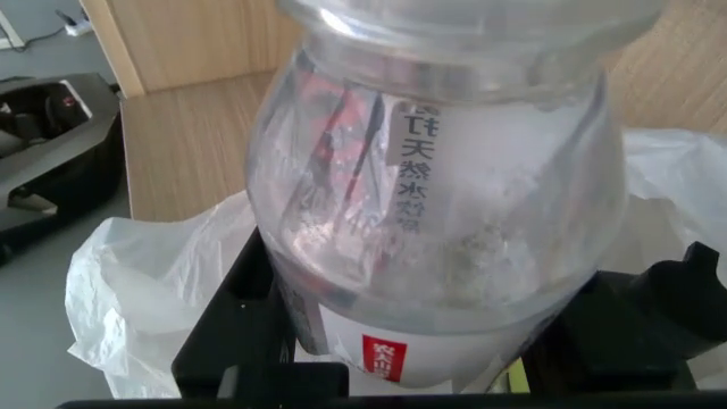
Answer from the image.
Input: I'd like to know the distance between the spot at (142, 151) and the spot at (159, 118). (in centimeters) Just the number.
Output: 4.3
Input: does the camera sit more than 10 centimetres from the spot at (159, 118)
Answer yes or no.
Output: yes
Input: Depth estimate for the spot at (182, 178), please. (in centimeters) Just the number.
Output: 28.4
Input: distance camera the spot at (110, 48)
(in centimeters) Just the number.
Output: 34.6
Input: At what distance from the camera does the spot at (167, 135) appear (centimeters)? Just the number.
Output: 31.3
Input: Which has the larger distance to the camera, the spot at (142, 151) or the spot at (139, 67)?
Output: spot at (139, 67)
Input: distance camera the spot at (245, 122)
(in centimeters) Just the number.
Output: 33.4
